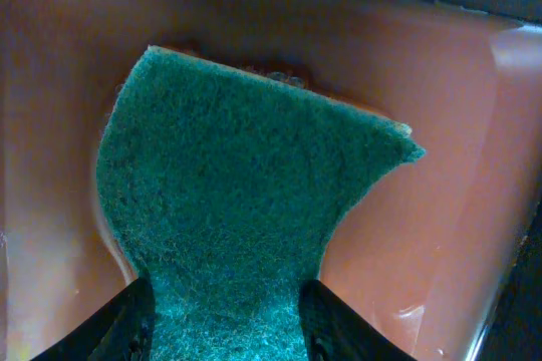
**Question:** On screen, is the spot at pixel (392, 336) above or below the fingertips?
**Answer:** Below

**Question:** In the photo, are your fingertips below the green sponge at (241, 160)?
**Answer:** Yes

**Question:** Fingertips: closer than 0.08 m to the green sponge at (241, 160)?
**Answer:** Yes

